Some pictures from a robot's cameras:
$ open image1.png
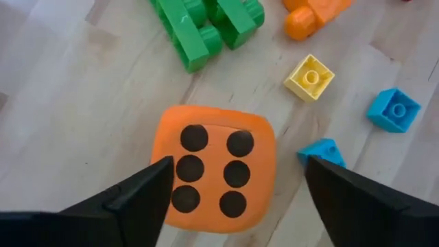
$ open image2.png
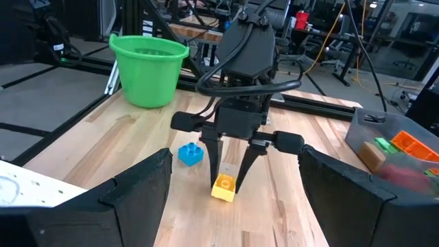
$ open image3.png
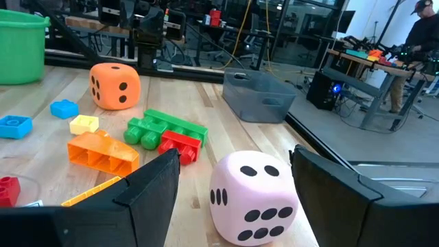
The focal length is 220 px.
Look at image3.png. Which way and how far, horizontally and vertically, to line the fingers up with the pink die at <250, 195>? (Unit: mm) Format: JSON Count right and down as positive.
{"right_mm": 20, "down_mm": 85}
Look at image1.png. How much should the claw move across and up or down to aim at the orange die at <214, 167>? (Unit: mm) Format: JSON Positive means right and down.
{"right_mm": -15, "down_mm": 16}
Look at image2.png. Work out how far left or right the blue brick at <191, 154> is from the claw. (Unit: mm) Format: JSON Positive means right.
{"right_mm": -56}
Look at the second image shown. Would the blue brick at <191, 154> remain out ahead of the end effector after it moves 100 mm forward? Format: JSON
{"estimate": true}
